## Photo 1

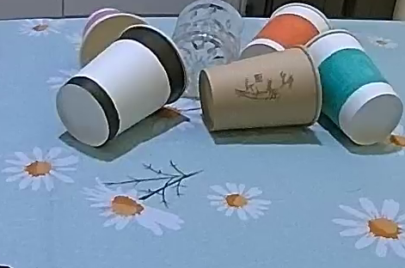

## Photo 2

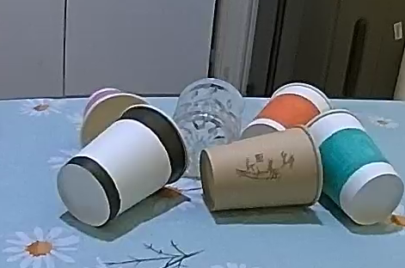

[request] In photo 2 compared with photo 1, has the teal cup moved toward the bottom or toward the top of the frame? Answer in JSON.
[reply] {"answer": "toward the bottom"}
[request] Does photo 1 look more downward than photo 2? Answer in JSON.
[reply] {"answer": "yes"}
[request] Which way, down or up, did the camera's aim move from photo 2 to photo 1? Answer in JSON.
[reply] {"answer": "down"}
